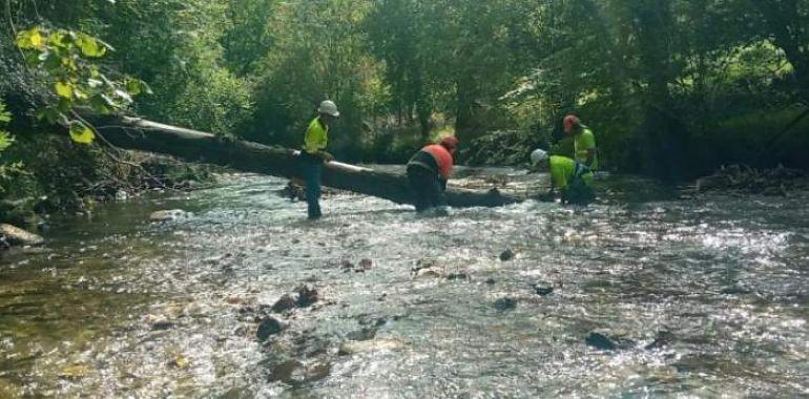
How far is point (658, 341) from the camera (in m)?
7.23
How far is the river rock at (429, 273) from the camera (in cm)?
1051.6
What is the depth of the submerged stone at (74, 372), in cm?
707.0
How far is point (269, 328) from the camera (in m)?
8.02
